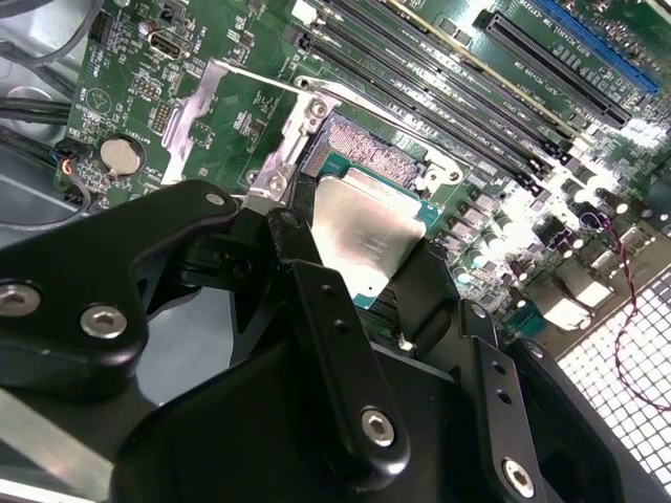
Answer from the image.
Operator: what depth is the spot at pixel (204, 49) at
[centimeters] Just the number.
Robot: 19.4
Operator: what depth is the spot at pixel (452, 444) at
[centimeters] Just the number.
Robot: 7.7
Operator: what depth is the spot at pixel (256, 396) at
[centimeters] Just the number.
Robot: 6.8
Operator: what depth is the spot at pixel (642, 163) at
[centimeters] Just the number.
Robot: 22.5
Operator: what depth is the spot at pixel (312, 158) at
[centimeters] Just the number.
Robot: 21.8
